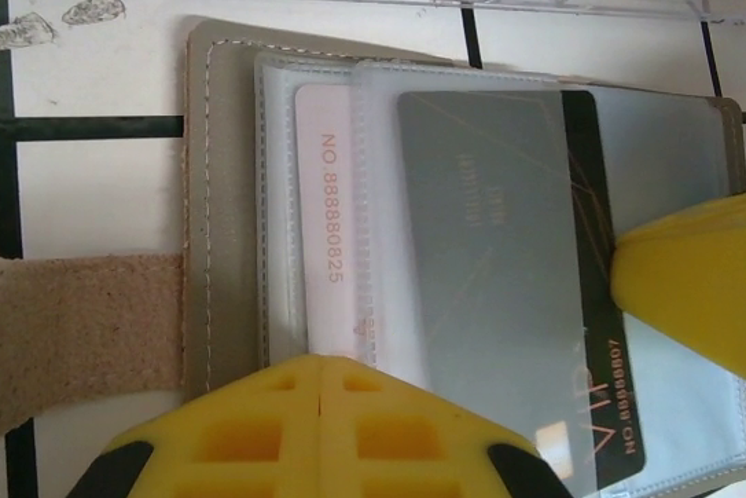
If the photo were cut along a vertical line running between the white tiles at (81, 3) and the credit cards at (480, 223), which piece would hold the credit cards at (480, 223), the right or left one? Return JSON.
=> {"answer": "right"}
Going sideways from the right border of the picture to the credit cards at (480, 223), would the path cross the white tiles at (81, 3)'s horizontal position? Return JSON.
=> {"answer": "no"}
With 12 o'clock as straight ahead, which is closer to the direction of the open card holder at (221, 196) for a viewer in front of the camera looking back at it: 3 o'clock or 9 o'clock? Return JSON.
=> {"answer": "3 o'clock"}
